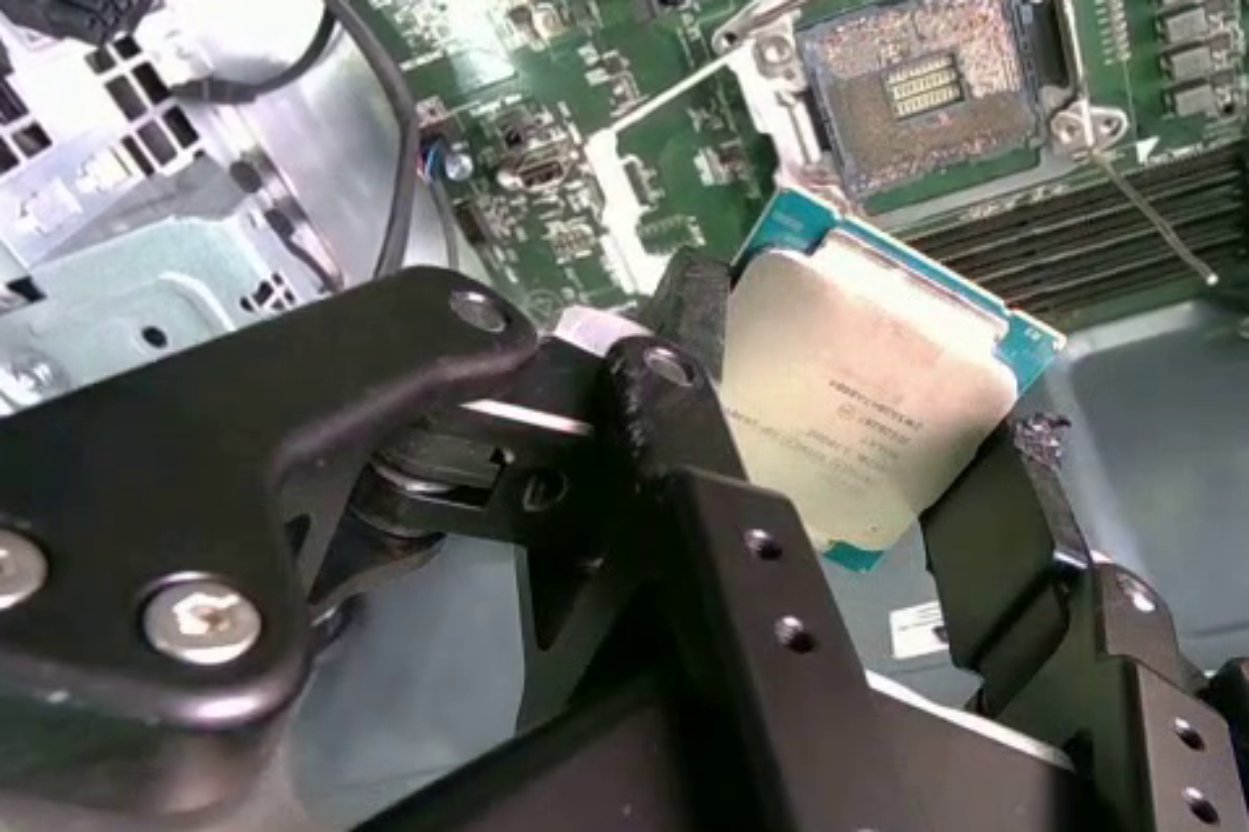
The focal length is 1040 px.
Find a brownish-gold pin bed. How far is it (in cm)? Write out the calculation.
Pixel: (919, 74)
Edge pixels: (825, 115), (1024, 52)
Size in the image = √((1024 − 825)² + (115 − 52)²) = 209 px
Real size ≈ 5.6 cm
Depth = focal length × real size ÷ size in the image = 1040 × 5.6 ÷ 209 = 27.9 cm
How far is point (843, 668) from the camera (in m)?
0.078
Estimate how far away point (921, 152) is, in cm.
29.4
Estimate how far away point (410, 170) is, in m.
0.273
